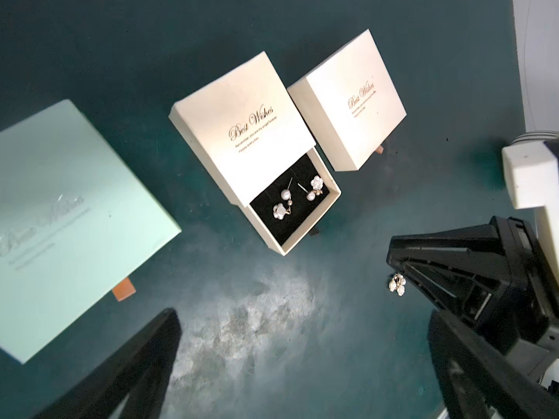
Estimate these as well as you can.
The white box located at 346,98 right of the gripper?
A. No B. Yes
B.

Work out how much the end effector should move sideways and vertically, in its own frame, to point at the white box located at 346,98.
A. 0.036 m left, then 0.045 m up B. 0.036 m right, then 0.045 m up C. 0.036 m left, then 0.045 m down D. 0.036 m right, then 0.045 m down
B.

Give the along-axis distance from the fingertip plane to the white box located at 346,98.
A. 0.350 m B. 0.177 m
B.

